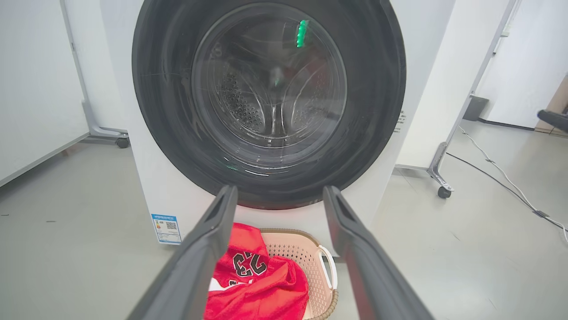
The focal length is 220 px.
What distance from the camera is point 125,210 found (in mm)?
761

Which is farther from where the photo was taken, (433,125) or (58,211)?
(433,125)

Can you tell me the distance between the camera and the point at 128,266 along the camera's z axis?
578mm

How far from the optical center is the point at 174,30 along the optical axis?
1.152 feet

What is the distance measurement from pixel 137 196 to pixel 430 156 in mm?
1409

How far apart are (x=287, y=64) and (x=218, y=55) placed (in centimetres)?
13.3

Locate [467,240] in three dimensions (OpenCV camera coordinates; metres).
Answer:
(0.727, 0.272, 0.834)

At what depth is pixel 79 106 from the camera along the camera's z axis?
1.004 metres

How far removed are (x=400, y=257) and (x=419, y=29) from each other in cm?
66.6

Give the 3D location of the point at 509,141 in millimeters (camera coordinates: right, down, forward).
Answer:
(2458, -340, 2253)

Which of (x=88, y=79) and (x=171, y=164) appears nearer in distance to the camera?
(x=171, y=164)

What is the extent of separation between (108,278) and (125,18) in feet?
1.964

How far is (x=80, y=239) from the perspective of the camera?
0.626 metres

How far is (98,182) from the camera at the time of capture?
0.877m

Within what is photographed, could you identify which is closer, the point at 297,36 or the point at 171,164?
the point at 297,36

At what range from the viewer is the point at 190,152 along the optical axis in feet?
1.479

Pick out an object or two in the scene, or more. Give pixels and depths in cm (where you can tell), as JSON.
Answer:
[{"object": "washing machine", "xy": [147, 178], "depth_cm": 51.0}, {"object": "cable", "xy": [503, 174]}, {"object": "red clothes", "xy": [257, 284], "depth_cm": 48.1}, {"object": "cream basket", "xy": [305, 258], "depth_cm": 56.7}]

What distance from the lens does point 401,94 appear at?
37.4 centimetres
